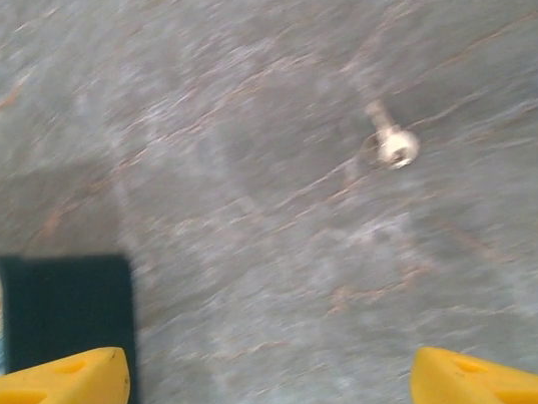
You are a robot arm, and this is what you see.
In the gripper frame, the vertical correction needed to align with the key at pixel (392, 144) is 27 mm up.
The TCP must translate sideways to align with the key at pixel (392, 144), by 53 mm to the right.
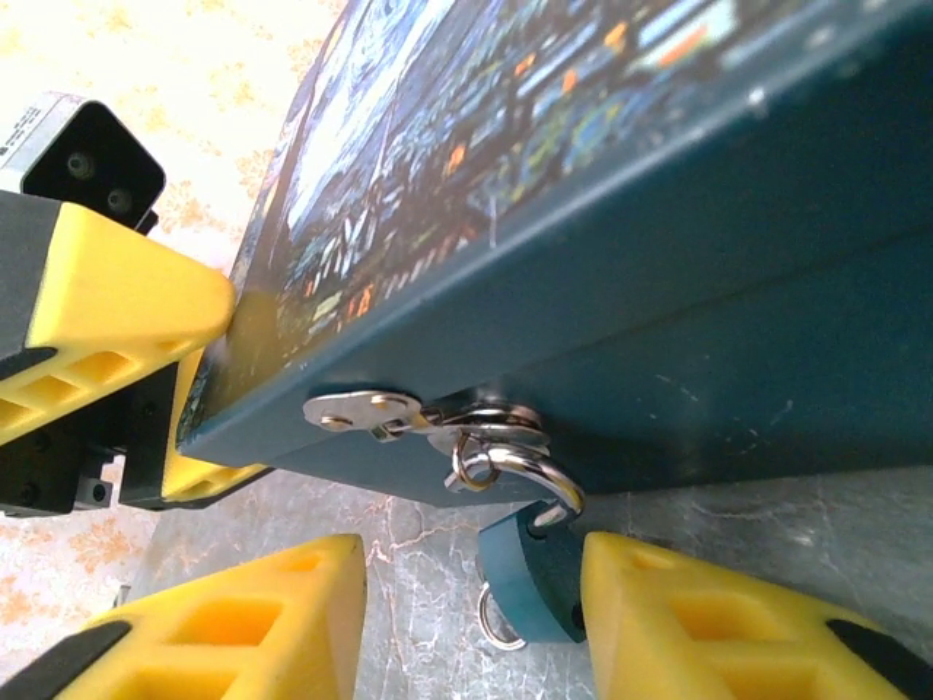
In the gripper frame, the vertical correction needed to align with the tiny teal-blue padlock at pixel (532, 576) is 17 mm down.
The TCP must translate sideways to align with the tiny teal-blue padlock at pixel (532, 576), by 11 mm to the right.
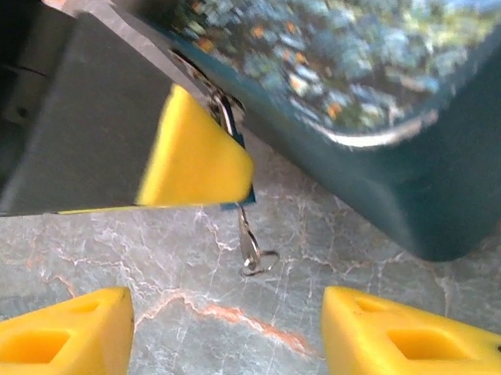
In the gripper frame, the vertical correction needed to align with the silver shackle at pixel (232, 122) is 27 mm up.
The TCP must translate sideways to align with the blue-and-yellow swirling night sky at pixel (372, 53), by 30 mm to the right.
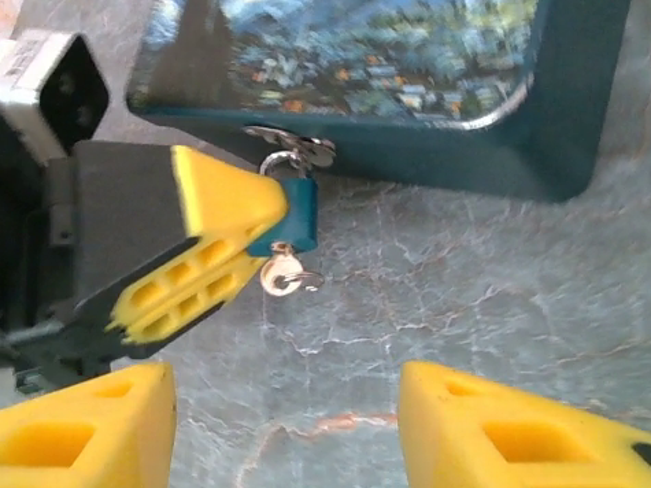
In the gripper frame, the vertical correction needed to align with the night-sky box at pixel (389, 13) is 50 mm up.
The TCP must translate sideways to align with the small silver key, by 1 mm to the left.
